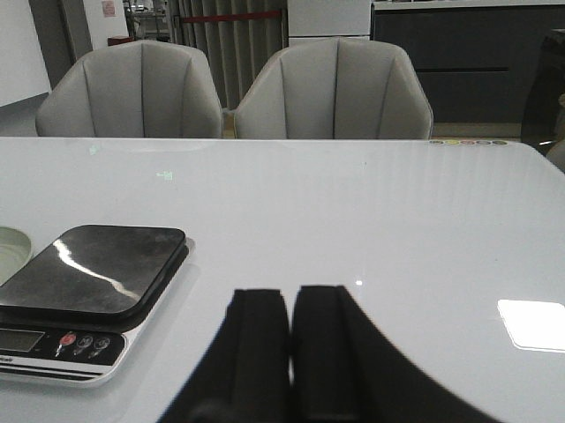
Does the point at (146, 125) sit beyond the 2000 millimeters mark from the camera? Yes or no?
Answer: No
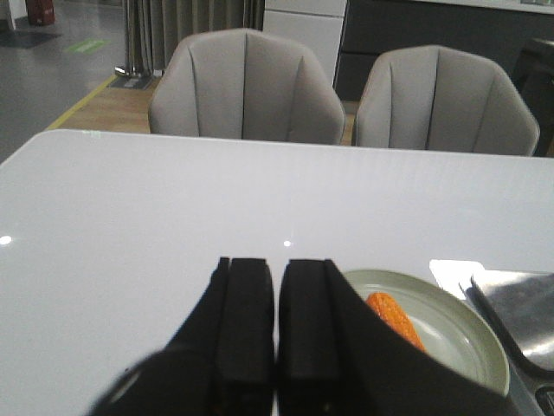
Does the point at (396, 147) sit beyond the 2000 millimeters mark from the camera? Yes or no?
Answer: No
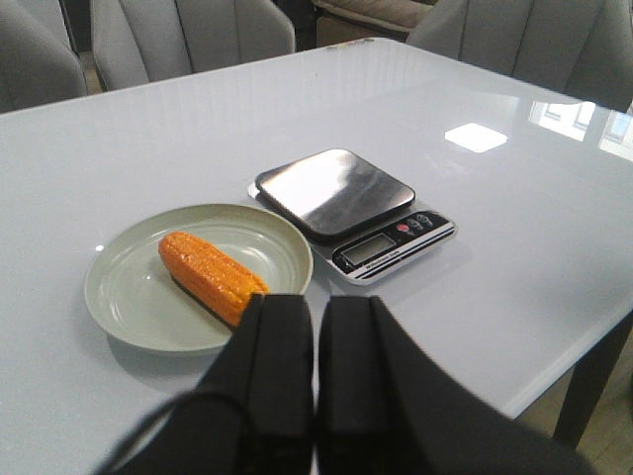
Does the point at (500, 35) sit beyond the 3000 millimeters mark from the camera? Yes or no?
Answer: No
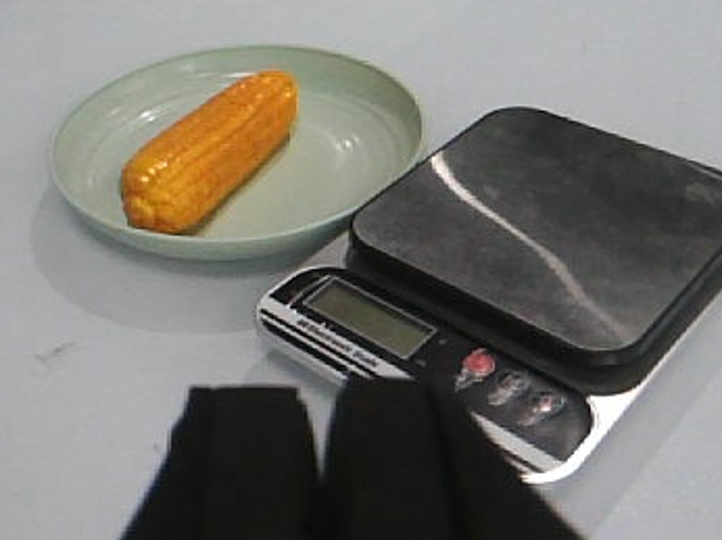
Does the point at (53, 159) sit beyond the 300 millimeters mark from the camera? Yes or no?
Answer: Yes
